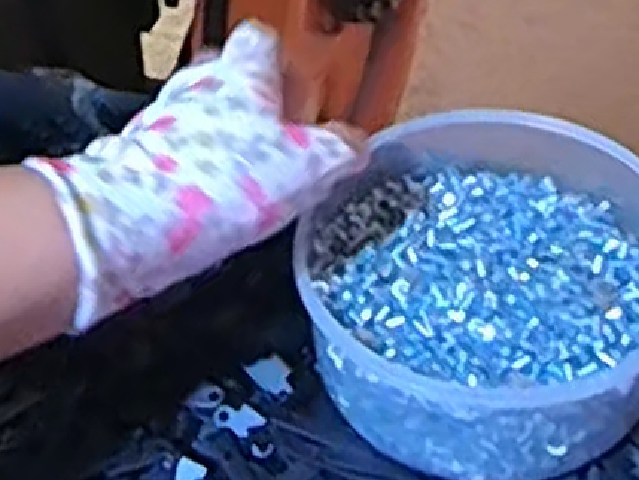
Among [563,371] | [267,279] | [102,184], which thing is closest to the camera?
[102,184]

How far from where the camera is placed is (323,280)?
1.532ft

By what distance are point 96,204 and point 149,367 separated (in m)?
0.139

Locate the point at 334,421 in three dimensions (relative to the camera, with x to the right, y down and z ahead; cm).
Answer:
(0.6, 7.3, 47.1)

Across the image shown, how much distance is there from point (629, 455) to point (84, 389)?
22.4 centimetres

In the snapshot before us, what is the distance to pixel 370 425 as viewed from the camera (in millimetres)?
455

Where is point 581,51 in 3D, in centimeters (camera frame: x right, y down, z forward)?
(30.9, -22.3, 139.2)

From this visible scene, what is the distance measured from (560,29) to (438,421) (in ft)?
3.327

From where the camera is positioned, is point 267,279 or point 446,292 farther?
point 267,279

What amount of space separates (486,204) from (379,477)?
12.3 cm

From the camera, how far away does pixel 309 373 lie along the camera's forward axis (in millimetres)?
489

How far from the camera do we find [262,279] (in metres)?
0.522

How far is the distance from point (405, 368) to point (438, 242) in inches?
2.44

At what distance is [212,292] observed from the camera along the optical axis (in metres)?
0.520

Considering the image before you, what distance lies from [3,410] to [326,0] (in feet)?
1.274

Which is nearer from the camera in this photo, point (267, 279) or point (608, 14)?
point (267, 279)

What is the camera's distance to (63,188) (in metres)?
0.367

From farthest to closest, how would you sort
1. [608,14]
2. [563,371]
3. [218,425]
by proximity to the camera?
[608,14], [218,425], [563,371]

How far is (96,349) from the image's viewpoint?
19.63 inches

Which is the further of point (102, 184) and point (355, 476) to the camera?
point (355, 476)

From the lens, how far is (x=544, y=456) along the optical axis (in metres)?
0.443

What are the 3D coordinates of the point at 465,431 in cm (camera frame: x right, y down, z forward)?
(5.3, 7.0, 42.8)

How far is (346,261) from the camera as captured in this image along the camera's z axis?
469 mm
